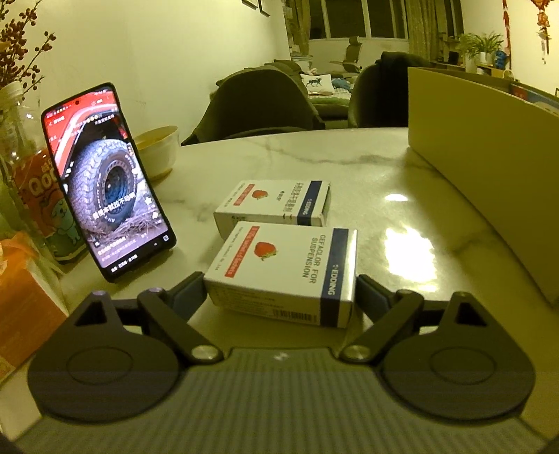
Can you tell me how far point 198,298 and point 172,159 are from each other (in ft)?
0.952

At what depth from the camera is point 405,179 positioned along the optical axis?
0.258m

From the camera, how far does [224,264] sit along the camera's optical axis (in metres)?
0.135

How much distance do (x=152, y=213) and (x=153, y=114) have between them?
68.8 centimetres

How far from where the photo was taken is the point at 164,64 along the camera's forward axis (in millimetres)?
743

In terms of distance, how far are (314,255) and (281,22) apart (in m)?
3.826

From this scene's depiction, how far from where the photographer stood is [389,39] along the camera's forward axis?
135.88 inches

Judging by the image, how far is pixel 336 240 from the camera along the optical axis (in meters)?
0.141

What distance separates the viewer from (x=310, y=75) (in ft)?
8.901

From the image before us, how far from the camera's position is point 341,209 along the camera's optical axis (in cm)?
23.2

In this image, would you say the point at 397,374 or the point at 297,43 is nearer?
the point at 397,374

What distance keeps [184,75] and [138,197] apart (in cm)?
93.2

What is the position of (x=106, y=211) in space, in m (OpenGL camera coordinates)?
(-0.140, 0.004, -0.175)

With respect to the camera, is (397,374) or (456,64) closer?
(397,374)

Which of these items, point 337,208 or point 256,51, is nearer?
point 337,208

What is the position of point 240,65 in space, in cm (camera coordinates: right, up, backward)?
(-27.1, 102.5, -154.4)

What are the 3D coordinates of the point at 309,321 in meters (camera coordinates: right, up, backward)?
(0.014, -0.054, -0.126)

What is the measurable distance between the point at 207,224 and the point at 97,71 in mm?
585

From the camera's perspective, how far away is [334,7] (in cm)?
336.9

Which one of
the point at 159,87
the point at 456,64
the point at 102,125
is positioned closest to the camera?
the point at 102,125

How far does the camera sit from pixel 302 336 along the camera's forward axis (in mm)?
136

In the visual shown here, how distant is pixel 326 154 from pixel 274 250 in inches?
8.94

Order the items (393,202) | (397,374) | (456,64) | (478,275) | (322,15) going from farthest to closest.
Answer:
(322,15)
(456,64)
(393,202)
(478,275)
(397,374)
